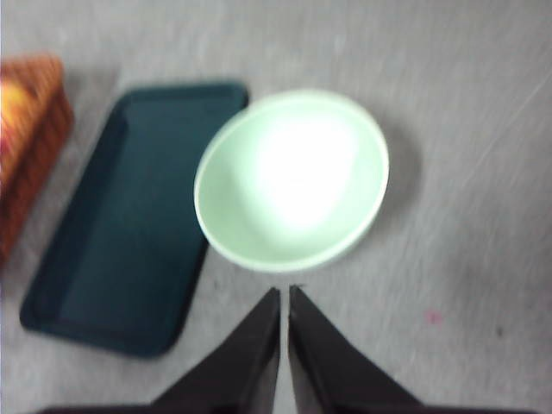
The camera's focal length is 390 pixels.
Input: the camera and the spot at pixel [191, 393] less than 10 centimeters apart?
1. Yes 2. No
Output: 1
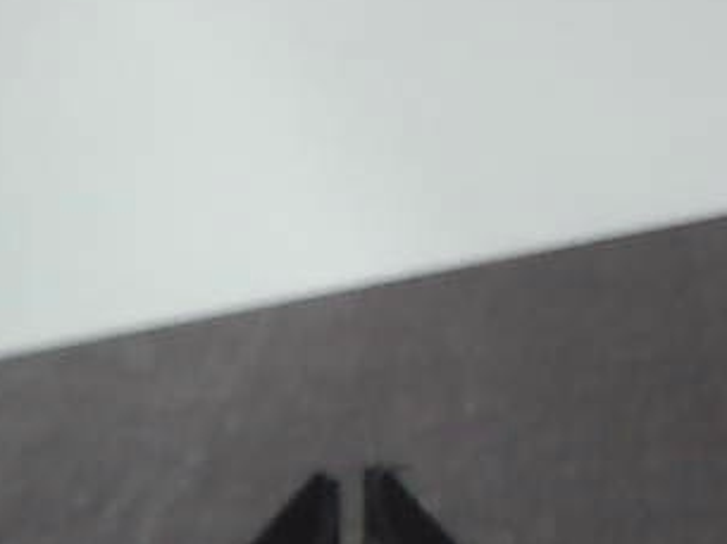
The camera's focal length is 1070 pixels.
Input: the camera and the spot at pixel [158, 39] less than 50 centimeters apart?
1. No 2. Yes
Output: 1
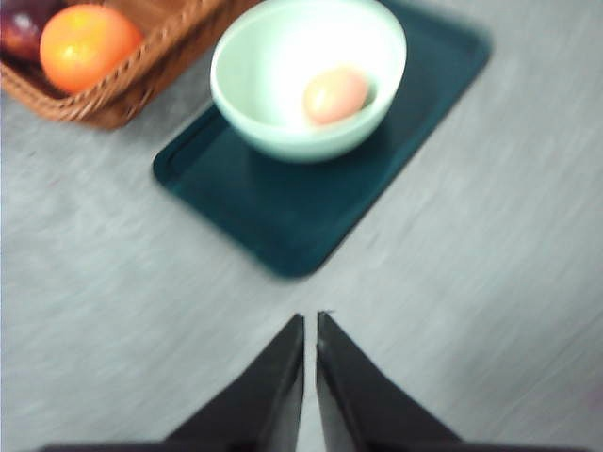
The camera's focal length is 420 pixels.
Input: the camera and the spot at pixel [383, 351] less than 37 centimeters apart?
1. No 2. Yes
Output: 2
